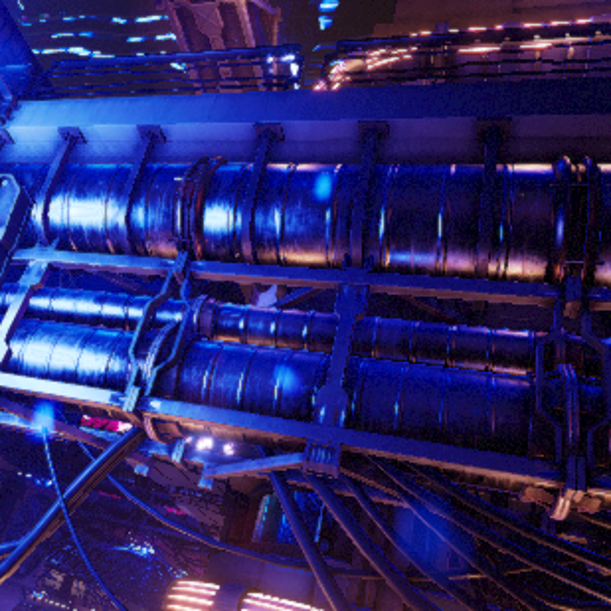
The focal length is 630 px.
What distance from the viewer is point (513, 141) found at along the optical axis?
8958 millimetres

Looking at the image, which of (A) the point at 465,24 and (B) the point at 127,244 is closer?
(B) the point at 127,244

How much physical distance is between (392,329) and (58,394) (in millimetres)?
4704

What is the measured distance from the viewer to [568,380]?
24.8 feet

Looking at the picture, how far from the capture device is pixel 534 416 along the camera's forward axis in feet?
24.4

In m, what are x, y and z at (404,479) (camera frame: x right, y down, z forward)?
(1.04, 1.94, 7.46)

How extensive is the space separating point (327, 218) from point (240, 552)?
4530 mm

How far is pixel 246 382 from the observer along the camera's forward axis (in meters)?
8.22

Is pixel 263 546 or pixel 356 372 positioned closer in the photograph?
pixel 356 372

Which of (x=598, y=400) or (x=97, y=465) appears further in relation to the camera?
(x=97, y=465)

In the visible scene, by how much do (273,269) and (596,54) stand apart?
11165mm

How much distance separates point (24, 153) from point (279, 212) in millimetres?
5446

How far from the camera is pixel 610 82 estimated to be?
854 centimetres

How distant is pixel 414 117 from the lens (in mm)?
8770

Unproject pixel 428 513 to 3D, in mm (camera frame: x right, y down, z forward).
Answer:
(1310, 2337, 7571)

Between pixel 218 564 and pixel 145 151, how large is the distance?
778 cm

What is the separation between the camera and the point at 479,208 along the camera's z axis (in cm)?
829

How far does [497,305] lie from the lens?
1277 centimetres

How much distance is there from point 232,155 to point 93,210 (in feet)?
7.84

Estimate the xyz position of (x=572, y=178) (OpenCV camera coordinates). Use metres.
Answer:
(3.13, -1.55, 8.24)

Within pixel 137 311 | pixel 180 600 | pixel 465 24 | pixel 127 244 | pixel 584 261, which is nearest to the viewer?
pixel 584 261

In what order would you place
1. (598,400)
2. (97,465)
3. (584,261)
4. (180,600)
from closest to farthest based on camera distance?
(598,400)
(584,261)
(97,465)
(180,600)

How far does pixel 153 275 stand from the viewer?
1014cm
